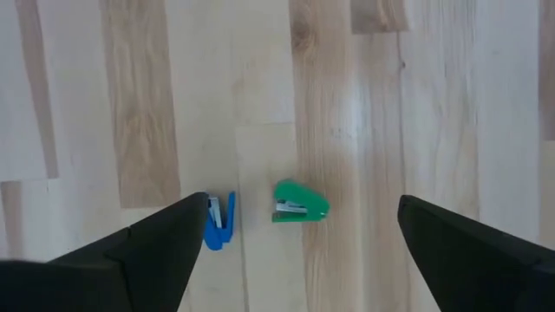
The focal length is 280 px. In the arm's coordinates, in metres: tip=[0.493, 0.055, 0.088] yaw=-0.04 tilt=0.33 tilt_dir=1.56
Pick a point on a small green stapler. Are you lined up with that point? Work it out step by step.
Small green stapler: pixel (298, 202)
Spot straight below the gripper: (296, 180)
Offset right in the image ≈ 0.002 m
Offset up in the image ≈ -0.014 m
Image right, in the arm's axes = (cos(yaw), sin(yaw)) = (cos(-0.04), sin(-0.04)) = (0.999, -0.040)
Image up, in the arm's axes = (-sin(yaw), cos(yaw)) = (0.040, 0.999)
Move = offset right × image right + offset up × image up = 0.002 × (0.999, -0.040) + (-0.014) × (0.040, 0.999) = (0.001, -0.014) m
Goal = tip + move = (0.493, 0.055) + (0.001, -0.014) = (0.494, 0.041) m
Distance to move = √(0.001² + (-0.014)²) = 0.014 m
Lined up (within 0.02 m)? 0.014 < 0.02, so yes
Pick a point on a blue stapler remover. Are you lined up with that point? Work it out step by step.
Blue stapler remover: pixel (219, 223)
Spot straight below the gripper: (296, 180)
Offset right in the image ≈ -0.052 m
Offset up in the image ≈ -0.029 m
Image right, in the arm's axes = (cos(yaw), sin(yaw)) = (cos(-0.04), sin(-0.04)) = (0.999, -0.040)
Image up, in the arm's axes = (-sin(yaw), cos(yaw)) = (0.040, 0.999)
Move = offset right × image right + offset up × image up = -0.052 × (0.999, -0.040) + (-0.029) × (0.040, 0.999) = (-0.053, -0.027) m
Goal = tip + move = (0.493, 0.055) + (-0.053, -0.027) = (0.440, 0.028) m
Distance to move = √((-0.053)² + (-0.027)²) = 0.059 m
Lined up (within 0.02 m)? 0.059 ≥ 0.02, so no
